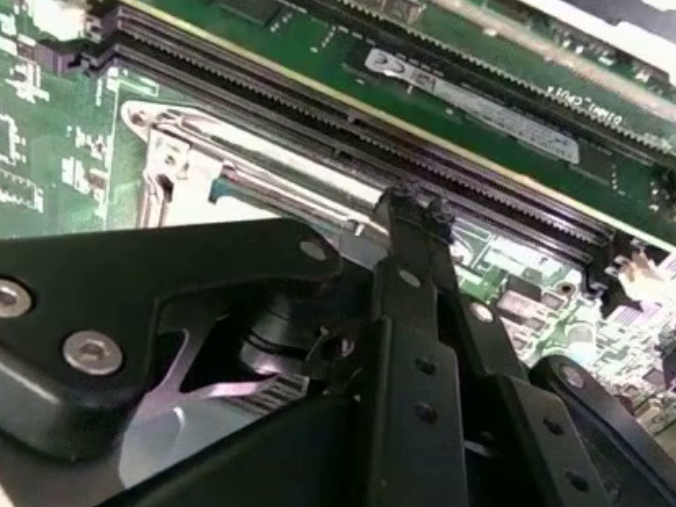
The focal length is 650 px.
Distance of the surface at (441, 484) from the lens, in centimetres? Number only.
6.9

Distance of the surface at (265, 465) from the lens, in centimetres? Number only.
7.1

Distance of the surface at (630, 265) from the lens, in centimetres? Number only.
15.2

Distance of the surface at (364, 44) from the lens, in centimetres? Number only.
13.6

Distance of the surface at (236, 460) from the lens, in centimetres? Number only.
7.0

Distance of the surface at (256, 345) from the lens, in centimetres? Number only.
10.8

